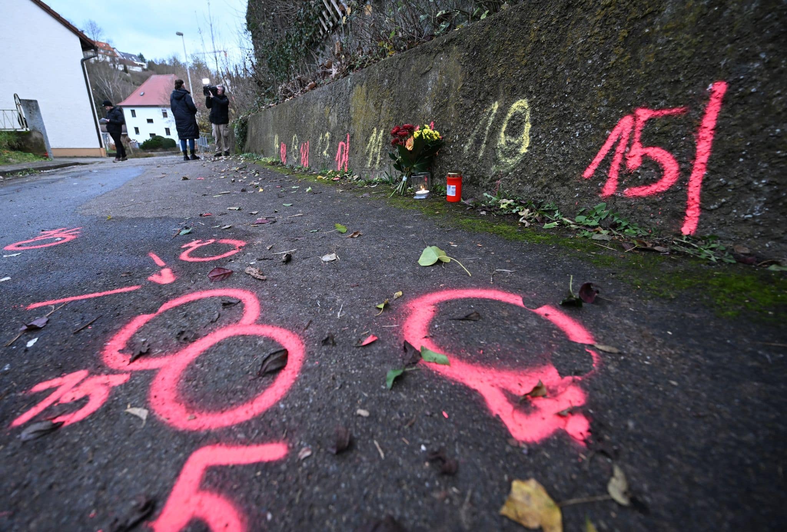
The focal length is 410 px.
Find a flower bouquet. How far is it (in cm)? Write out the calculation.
Location: (413, 151)
Endpoints: (392, 195), (432, 122)
Size in pixels = sqrt((432 - 392)^2 + (195 - 122)^2) = 83 px
True size ≈ 35.6 cm
Distance = focal length * true size / size in pixels = 410 * 35.6 / 83 = 175.9 cm
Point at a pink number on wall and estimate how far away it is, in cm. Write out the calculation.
Location: (659, 155)
Endpoints: (585, 178), (714, 129)
Size in pixels = sqrt((714 - 585)^2 + (178 - 129)^2) = 138 px
True size ≈ 39.9 cm
Distance = focal length * true size / size in pixels = 410 * 39.9 / 138 = 118.5 cm
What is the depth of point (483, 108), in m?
1.55
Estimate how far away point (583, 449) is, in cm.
78.4
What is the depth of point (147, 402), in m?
0.86
